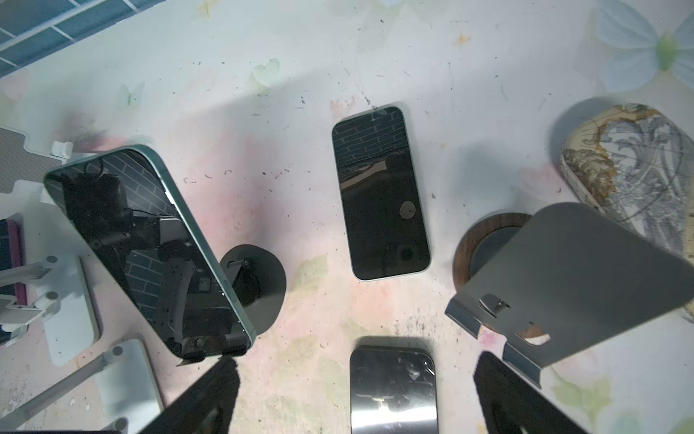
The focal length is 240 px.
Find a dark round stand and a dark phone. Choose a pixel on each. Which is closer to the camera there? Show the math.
Dark round stand: pixel (254, 268), depth ~ 25.2 cm
Dark phone: pixel (381, 207), depth ~ 22.8 cm
Comparison: 22.8 < 25.2
Answer: dark phone
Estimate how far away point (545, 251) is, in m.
0.130
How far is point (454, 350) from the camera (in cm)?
20.8
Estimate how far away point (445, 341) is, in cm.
21.0
